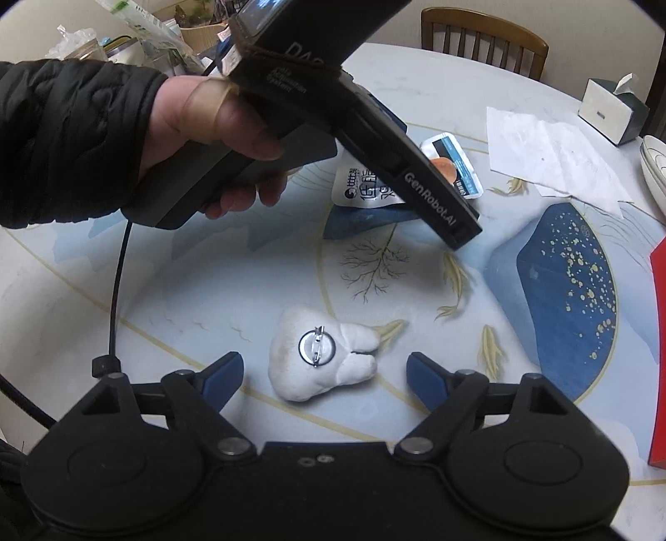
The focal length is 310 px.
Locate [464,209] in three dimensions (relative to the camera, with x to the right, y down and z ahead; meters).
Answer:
(0.067, -0.036, 0.136)

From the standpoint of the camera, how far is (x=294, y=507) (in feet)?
0.135

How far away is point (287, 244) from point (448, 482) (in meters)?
0.195

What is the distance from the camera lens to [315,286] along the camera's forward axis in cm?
20.2

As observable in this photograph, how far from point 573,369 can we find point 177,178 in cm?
26.9

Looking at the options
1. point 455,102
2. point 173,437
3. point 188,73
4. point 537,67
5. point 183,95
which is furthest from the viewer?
point 537,67

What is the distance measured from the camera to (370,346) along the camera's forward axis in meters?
0.162

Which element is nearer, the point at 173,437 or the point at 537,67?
the point at 173,437

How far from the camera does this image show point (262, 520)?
0.038 meters

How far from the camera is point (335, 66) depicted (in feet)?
0.322

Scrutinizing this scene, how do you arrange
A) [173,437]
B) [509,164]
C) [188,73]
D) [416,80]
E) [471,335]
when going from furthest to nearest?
[188,73] → [416,80] → [509,164] → [471,335] → [173,437]

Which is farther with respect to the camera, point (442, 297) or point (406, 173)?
point (442, 297)

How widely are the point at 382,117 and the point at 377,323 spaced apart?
0.116 meters

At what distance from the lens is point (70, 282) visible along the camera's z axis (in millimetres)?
230

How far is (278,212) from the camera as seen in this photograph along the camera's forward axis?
0.787 feet

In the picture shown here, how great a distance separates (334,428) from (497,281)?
14.2cm

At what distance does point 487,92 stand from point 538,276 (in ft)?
1.031

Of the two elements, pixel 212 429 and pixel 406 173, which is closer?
pixel 212 429

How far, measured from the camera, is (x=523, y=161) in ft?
0.820

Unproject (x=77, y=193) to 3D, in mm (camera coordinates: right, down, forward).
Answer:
(-135, -50, 123)

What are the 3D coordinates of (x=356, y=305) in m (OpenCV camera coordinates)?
(0.019, 0.013, 0.192)

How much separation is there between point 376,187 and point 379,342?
124mm

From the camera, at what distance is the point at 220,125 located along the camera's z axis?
0.119 metres
